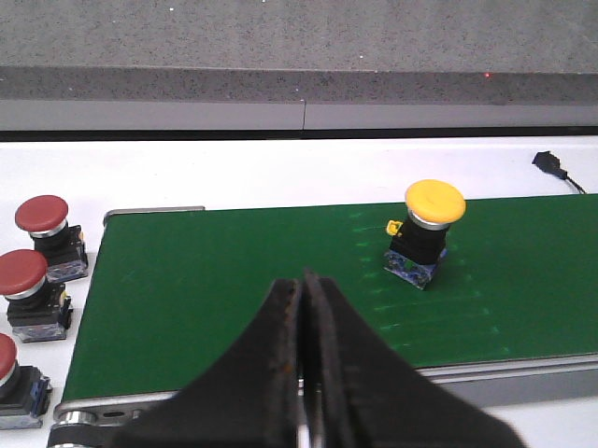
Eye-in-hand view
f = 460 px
Q: If someone said the partly cropped yellow button at (431, 198) is to the right of the red button at (40, 214) in this photo, would they be wrong?
A: No.
Q: After a 90-degree counterclockwise rotation of the image, is the red button at (40, 214) positioned below or above the partly cropped yellow button at (431, 198)?
A: Below.
